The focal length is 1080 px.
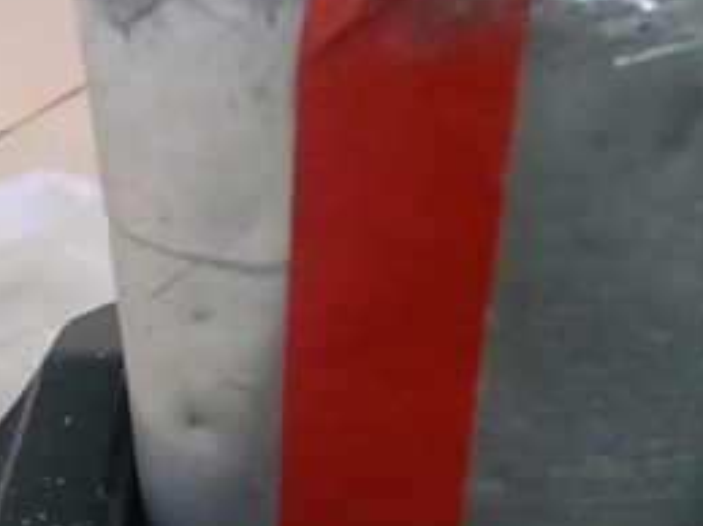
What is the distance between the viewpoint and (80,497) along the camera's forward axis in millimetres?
64

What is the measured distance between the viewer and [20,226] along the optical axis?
305 mm

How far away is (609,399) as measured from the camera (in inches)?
2.25

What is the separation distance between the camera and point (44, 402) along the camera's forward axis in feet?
0.232

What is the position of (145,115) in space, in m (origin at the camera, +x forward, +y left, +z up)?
(0.060, 0.012, 0.008)

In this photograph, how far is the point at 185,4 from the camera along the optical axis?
5.9cm

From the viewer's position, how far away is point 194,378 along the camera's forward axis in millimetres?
61

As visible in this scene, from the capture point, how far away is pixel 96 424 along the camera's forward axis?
0.069 m

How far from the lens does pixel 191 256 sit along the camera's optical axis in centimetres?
5.9

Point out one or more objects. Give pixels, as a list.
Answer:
- jar (470,288)

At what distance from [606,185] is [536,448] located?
1.4cm

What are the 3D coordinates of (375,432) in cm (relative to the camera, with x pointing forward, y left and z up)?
(5.7, -0.1, -0.9)

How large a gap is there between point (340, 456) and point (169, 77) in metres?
0.023

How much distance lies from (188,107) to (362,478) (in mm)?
22

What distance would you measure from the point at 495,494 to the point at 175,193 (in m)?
0.024
